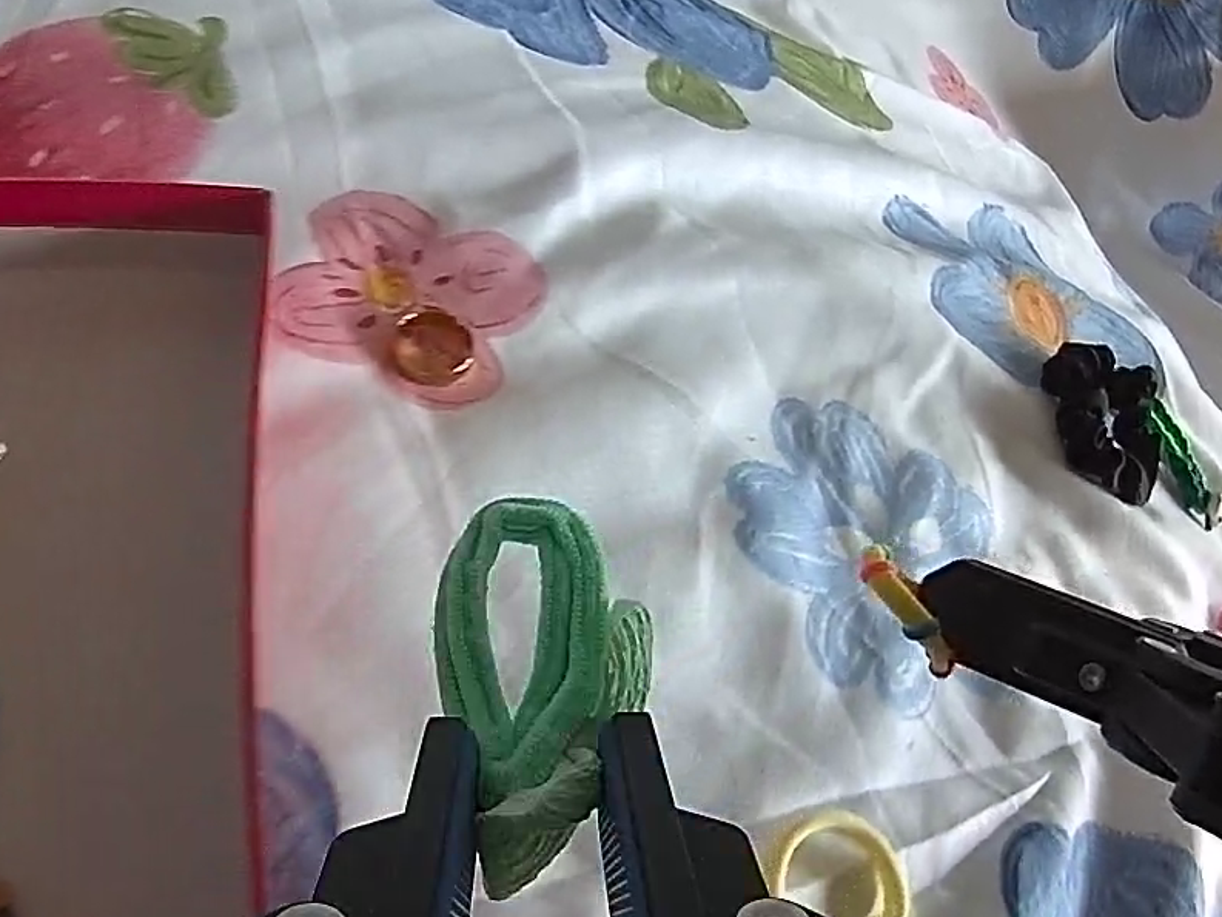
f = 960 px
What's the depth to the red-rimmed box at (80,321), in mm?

Around 219 mm.

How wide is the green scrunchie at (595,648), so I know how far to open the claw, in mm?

About 29 mm.

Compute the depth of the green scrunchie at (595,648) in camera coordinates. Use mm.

It's 131 mm away.

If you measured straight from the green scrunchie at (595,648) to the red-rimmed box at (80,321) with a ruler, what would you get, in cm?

16.6 cm

